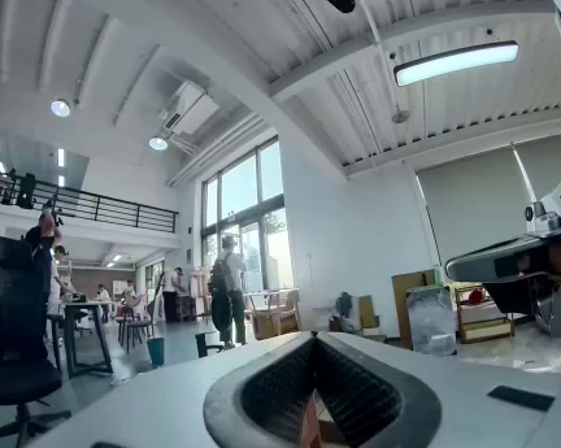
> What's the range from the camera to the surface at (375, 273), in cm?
291.3 cm
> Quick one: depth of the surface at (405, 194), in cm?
282.3 cm
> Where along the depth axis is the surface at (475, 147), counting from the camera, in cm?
222.7 cm
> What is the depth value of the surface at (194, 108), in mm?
4799 mm
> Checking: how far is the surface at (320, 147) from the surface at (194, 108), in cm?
415.1 cm
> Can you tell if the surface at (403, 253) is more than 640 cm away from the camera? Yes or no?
No
